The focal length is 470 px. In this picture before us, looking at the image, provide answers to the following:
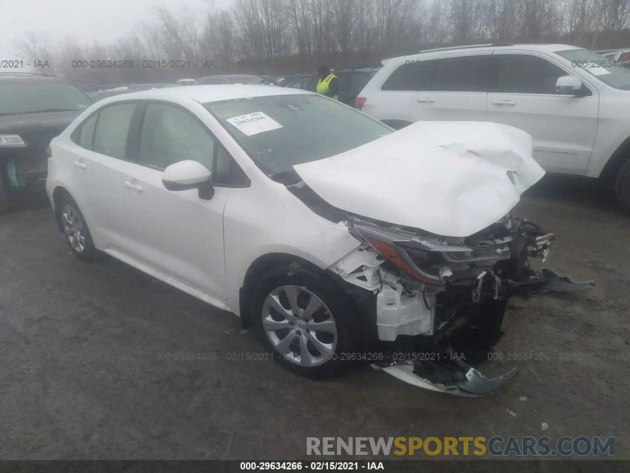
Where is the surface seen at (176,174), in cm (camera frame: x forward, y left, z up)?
(278, 81, 36)

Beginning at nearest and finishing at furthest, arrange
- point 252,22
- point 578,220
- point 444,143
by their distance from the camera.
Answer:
point 444,143, point 578,220, point 252,22

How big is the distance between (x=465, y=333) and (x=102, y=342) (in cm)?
251

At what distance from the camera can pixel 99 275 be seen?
4484mm

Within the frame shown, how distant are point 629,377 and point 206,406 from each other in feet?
8.15

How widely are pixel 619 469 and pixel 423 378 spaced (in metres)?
0.96

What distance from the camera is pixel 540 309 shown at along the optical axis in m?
3.51

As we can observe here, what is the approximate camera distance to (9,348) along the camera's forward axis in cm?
339

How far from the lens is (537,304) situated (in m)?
3.57

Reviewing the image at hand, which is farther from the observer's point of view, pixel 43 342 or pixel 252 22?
pixel 252 22

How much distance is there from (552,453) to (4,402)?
307 cm

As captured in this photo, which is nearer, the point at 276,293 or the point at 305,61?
the point at 276,293

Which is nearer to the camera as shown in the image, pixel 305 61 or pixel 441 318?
pixel 441 318

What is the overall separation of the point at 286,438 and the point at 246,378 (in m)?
0.57

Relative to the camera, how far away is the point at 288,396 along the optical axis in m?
2.77

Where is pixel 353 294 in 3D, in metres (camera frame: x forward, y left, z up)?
(2.46, -0.20, -0.30)

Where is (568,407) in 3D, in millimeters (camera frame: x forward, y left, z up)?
(2580, -1383, -932)

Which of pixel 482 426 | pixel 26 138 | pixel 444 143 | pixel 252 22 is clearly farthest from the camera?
pixel 252 22

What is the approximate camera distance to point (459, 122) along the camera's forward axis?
3.54 meters

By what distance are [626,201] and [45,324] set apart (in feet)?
18.7

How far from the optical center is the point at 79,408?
276 centimetres

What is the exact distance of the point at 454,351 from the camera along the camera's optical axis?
2.70m

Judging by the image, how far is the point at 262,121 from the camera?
3260 mm
